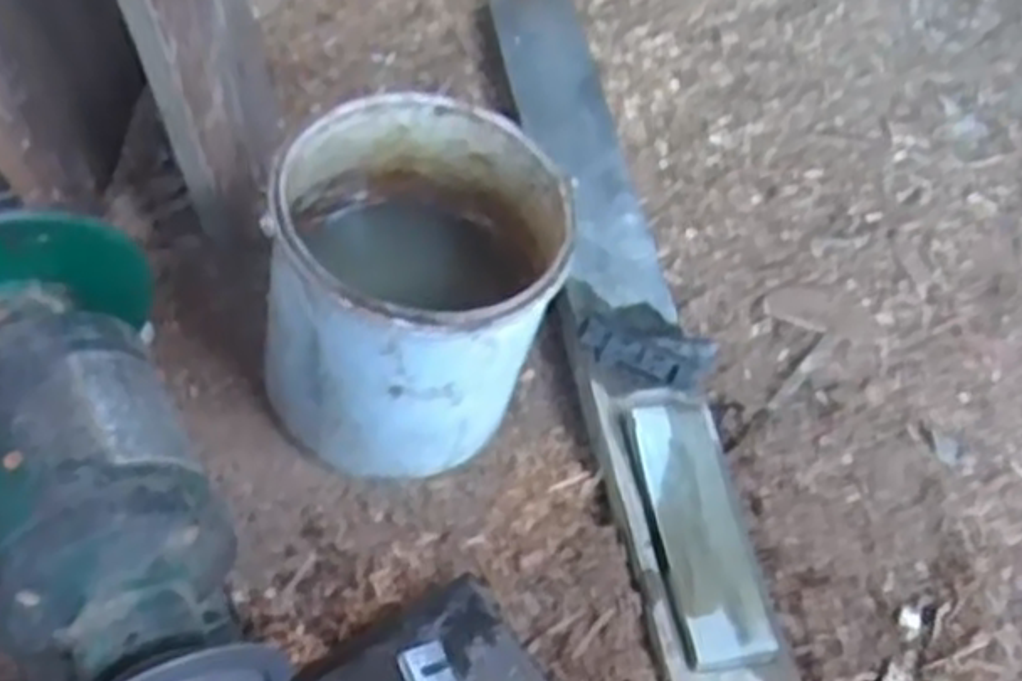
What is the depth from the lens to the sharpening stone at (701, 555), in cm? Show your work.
Edge pixels: (660, 406), (738, 666)
Actual span across the line of sight ≈ 17.1 cm
Span in the image = sqrt((738 - 660)^2 + (666 - 406)^2) = 271 px
Focal length ≈ 1170 px
Distance = focal length * actual span / span in the image = 1170 * 17.1 / 271 = 73.8 cm
